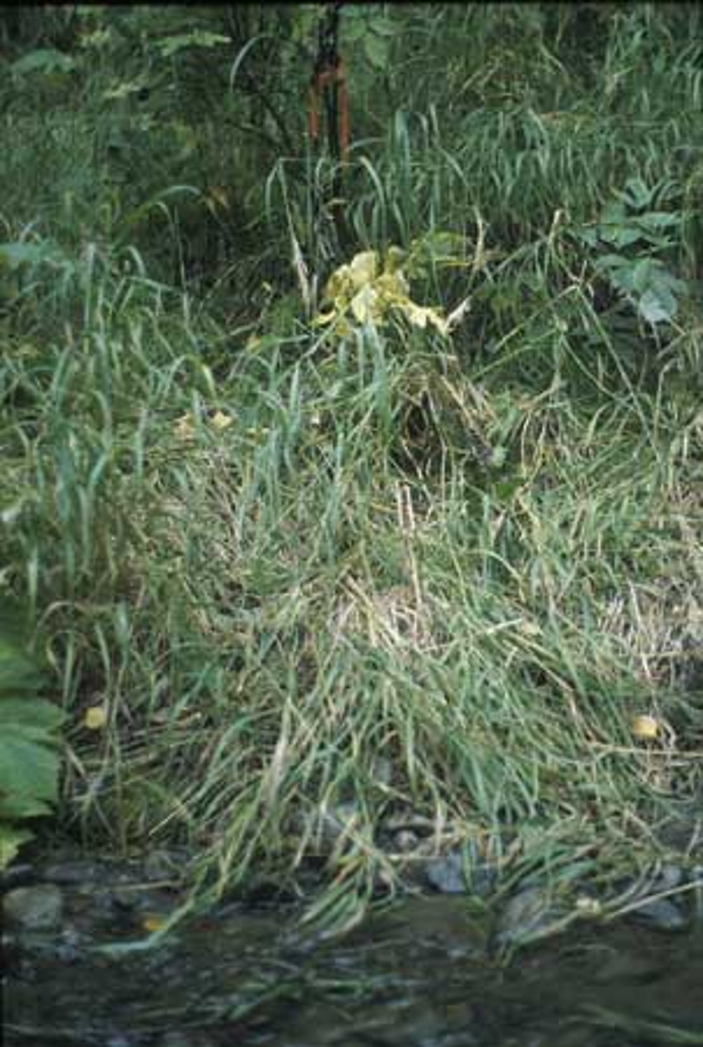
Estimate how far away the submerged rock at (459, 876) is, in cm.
295.7
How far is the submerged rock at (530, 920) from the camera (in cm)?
283.8
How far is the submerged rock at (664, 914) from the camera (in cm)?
287.3
